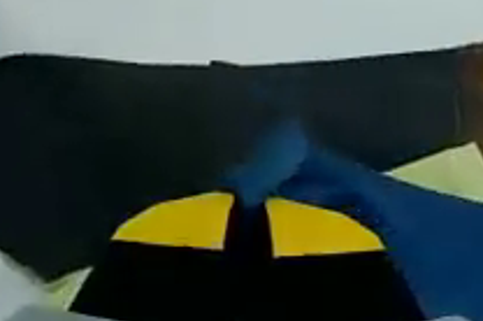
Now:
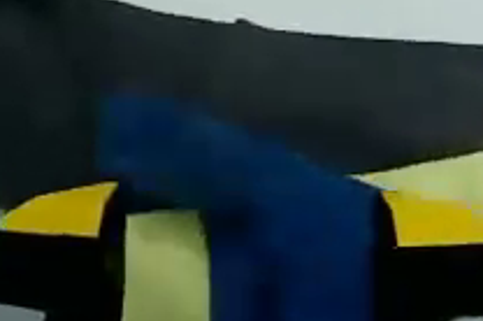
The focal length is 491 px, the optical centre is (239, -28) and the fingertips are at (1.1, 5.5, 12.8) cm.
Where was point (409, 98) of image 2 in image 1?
[378, 111]
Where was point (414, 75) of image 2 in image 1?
[380, 88]
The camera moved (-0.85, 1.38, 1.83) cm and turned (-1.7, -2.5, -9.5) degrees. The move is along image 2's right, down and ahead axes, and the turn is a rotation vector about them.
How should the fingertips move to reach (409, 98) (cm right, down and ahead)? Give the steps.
In image 1: (378, 111)
Lens distortion: too large to triangulate
Depth: about 17.7 cm
Right of the camera: about 6.5 cm
Down from the camera: about 4.9 cm
From the fingertips = (right, down, depth) - fingertips = (6.5, 4.9, 17.7) - (1.1, 5.5, 12.8) = (5.4, -0.6, 4.9) cm
Would closing now pinch that exact spot? no
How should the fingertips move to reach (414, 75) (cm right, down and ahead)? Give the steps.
In image 1: (380, 88)
Lens distortion: too large to triangulate
Depth: about 18.5 cm
Right of the camera: about 7.0 cm
Down from the camera: about 4.1 cm
From the fingertips = (right, down, depth) - fingertips = (7.0, 4.1, 18.5) - (1.1, 5.5, 12.8) = (5.9, -1.4, 5.7) cm
Would closing now pinch that exact spot? no
